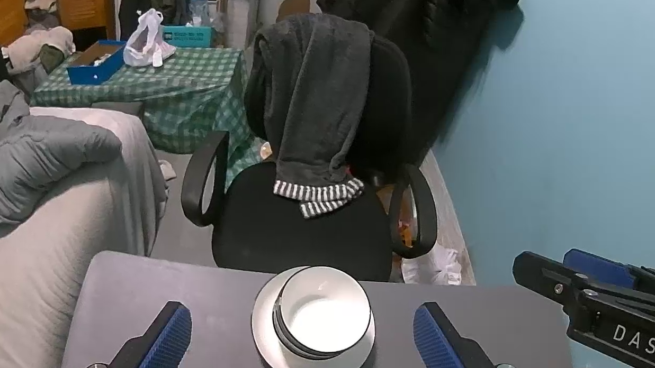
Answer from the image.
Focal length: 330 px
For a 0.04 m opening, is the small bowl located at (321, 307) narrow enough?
no
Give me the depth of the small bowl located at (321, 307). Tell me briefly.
0.367 m or so.
